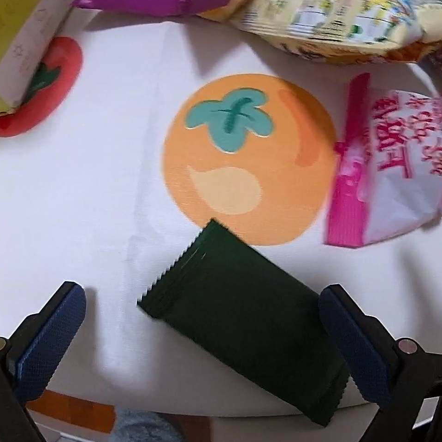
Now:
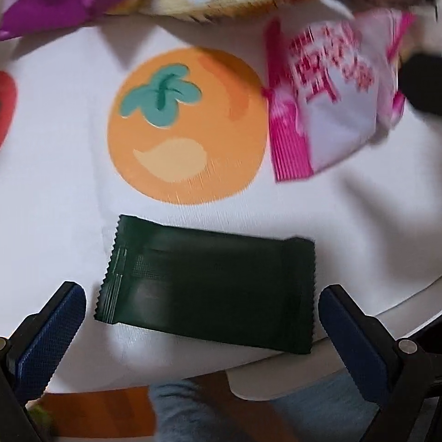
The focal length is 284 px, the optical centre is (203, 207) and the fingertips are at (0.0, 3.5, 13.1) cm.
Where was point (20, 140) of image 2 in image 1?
[71, 115]
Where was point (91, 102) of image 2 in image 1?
[156, 101]
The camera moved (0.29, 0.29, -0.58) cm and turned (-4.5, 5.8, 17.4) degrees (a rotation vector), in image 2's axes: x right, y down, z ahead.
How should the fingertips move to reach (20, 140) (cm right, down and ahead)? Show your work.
Match in image 1: (71, 115)
Lens distortion: too large to triangulate
Estimated depth ~ 13.3 cm
Right of the camera ~ -10.3 cm
Down from the camera ~ -3.8 cm
From the fingertips = (right, down, depth) - fingertips = (-10.3, -3.8, 13.3) - (0.0, 3.5, 13.1) = (-10.3, -7.3, 0.2) cm
Between the fingers? no
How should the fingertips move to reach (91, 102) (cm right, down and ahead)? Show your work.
Match in image 1: (156, 101)
Lens distortion: too large to triangulate
Estimated depth ~ 13.5 cm
Right of the camera ~ -6.0 cm
Down from the camera ~ -5.6 cm
From the fingertips = (right, down, depth) - fingertips = (-6.0, -5.6, 13.5) - (0.0, 3.5, 13.1) = (-6.0, -9.1, 0.4) cm
Between the fingers? no
